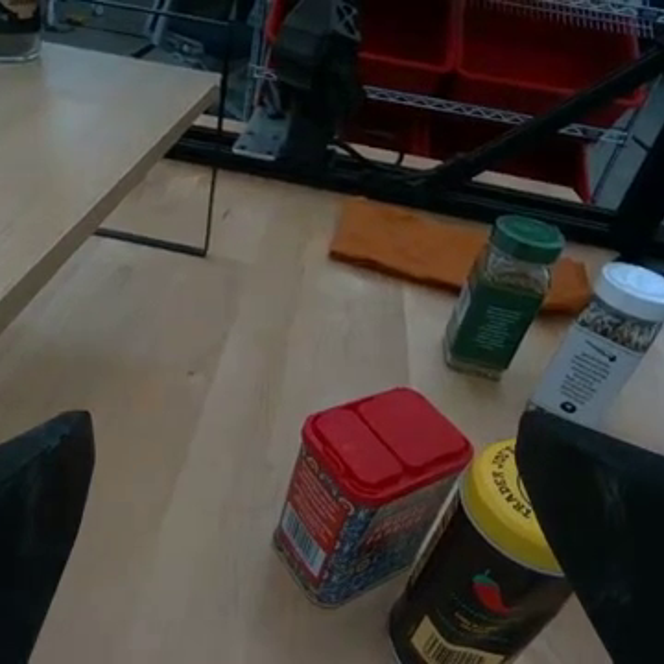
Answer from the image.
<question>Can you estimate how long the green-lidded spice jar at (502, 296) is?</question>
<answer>4.5 in</answer>
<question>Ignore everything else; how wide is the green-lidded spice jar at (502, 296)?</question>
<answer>1.9 in</answer>
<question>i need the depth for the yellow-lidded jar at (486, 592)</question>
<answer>8.0 in</answer>
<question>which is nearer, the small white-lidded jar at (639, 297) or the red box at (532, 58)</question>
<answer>the small white-lidded jar</answer>
